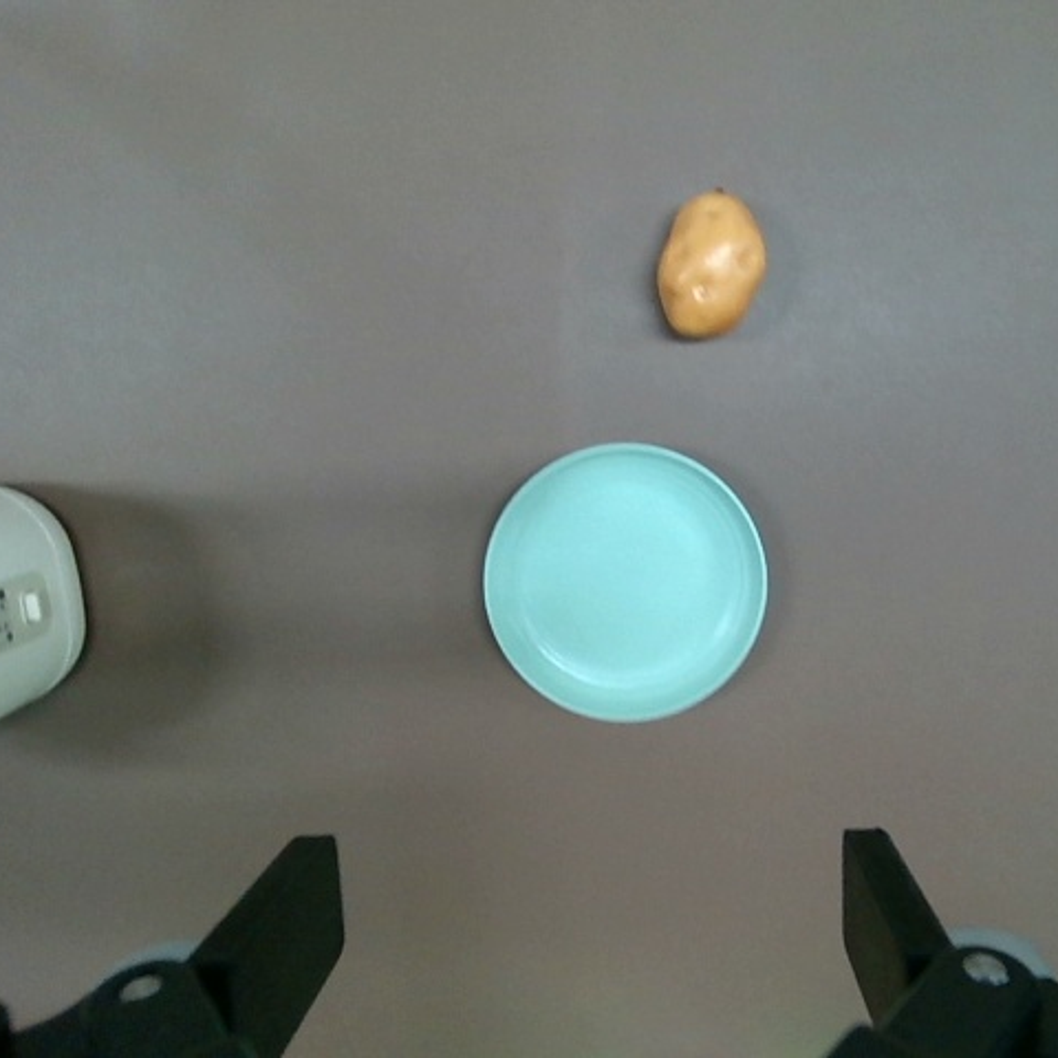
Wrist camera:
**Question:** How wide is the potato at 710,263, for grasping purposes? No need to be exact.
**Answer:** I'd say 7 centimetres.

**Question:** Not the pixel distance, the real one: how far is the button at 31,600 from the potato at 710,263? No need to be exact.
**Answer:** Roughly 49 centimetres in a straight line.

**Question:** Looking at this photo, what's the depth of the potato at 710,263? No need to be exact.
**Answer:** Somewhere near 53 centimetres.

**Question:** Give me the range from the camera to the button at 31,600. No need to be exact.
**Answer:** Depth: 55 centimetres.

